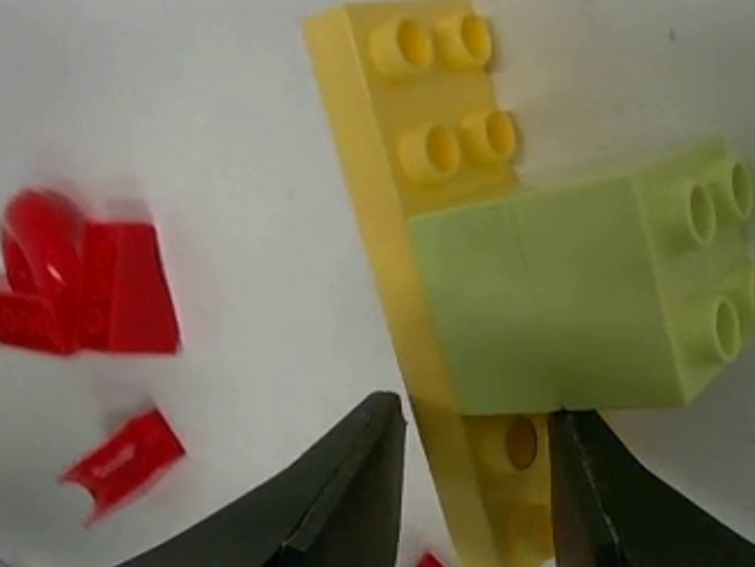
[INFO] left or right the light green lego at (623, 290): Right
